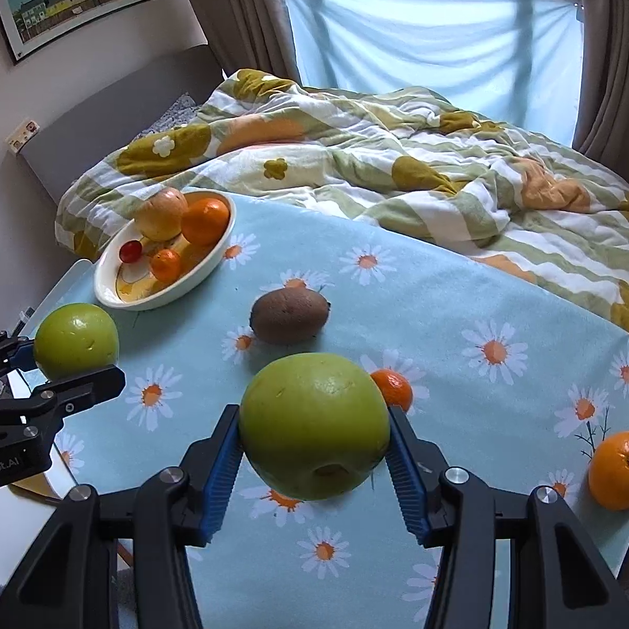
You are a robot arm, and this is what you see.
To reach the bowl at (108, 264), the orange at (204, 224) would have to move horizontally in the image, toward the left.
For the bowl at (108, 264) to get to the kiwi, it must be dragged across the image to the right.
